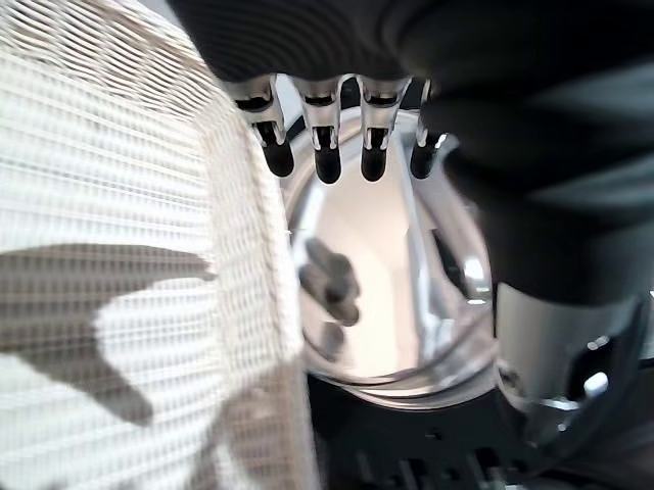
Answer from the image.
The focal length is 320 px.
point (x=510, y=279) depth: 6.9 cm.
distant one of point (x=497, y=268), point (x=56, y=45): Point (x=56, y=45).
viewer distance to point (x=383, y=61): 7.3 cm.
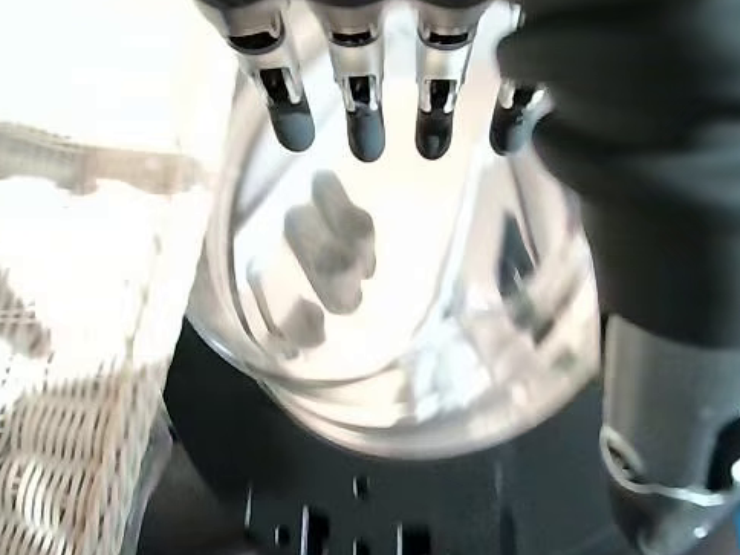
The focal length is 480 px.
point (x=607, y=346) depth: 7.2 cm.
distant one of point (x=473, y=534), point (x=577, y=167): Point (x=473, y=534).
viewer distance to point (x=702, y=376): 6.3 cm.
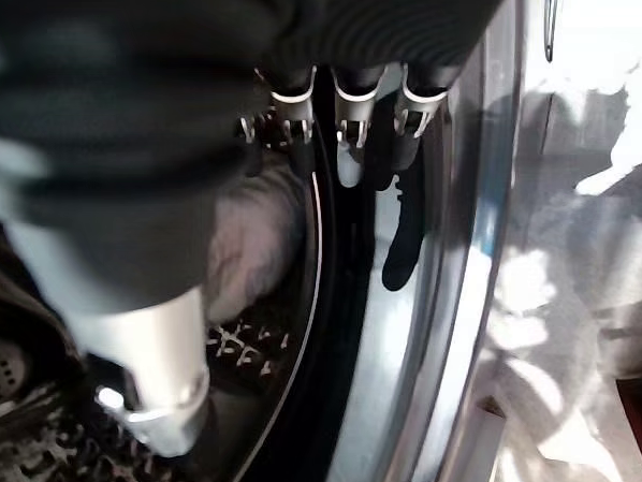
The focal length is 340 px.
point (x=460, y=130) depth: 16.8 cm.
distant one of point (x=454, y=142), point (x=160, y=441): Point (x=454, y=142).
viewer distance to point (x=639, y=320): 52.8 cm.
